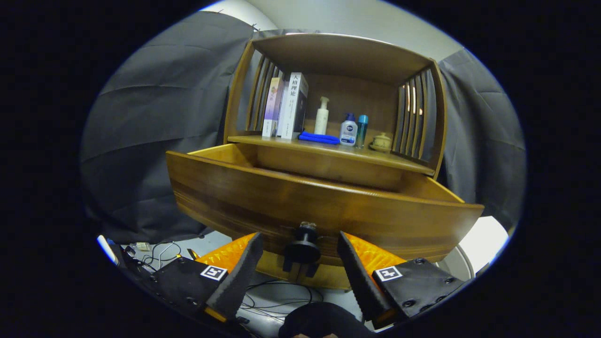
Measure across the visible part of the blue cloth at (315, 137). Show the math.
Physical size ≈ 14.0 cm
Endpoints: (299, 135), (339, 141)
Size in the image = √((339 - 299)² + (141 - 135)²) = 40 px
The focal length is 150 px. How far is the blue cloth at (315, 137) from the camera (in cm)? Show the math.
Distance from the camera = focal length · physical size / size in the image = 150 · 14.0 / 40 = 52.5 cm
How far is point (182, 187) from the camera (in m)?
0.198
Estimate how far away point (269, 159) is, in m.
0.479
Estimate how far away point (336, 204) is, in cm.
13.8
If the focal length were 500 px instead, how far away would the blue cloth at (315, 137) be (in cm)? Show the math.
Distance from the camera = focal length · physical size / size in the image = 500 · 14.0 / 40 = 175.0 cm
